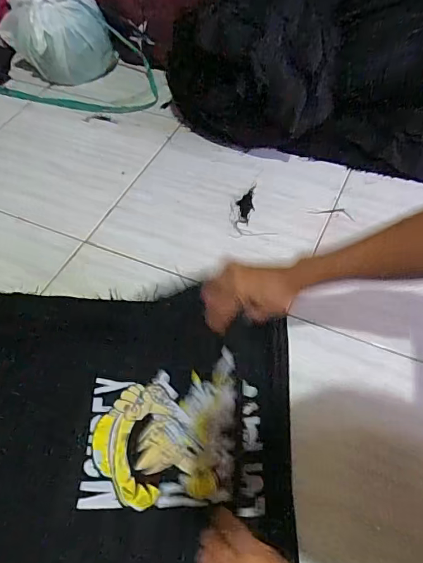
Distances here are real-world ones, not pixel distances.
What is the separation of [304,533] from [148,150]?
0.821 metres

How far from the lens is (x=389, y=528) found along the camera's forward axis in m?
0.531

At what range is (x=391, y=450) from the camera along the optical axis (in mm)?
590

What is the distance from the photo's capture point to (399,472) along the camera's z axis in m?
0.573

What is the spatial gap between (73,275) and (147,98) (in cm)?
58.4

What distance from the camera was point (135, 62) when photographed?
116.3 centimetres

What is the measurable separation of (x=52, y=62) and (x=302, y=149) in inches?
26.88

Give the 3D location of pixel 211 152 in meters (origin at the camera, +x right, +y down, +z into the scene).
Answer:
(0.000, -0.286, 0.976)

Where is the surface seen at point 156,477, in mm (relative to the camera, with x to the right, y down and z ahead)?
(-68, 245, 538)

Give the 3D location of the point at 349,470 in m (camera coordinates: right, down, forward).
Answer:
(0.186, 0.254, 0.581)

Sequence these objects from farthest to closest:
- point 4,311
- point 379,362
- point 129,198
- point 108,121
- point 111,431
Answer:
1. point 108,121
2. point 129,198
3. point 4,311
4. point 379,362
5. point 111,431

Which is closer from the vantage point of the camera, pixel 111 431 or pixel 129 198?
pixel 111 431

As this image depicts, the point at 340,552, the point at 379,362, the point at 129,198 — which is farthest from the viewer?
the point at 129,198

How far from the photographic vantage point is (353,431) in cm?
60.8

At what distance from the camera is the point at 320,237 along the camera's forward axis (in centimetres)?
79.6

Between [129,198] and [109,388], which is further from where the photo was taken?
[129,198]

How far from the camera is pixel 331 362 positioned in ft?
2.134

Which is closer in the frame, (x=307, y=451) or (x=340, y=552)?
(x=340, y=552)

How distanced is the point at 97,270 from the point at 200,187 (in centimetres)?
27.7

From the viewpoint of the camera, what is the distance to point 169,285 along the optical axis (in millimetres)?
746

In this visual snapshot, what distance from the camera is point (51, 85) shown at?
118.3 centimetres

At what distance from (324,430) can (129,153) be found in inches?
28.65

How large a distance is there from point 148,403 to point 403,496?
1.163 feet
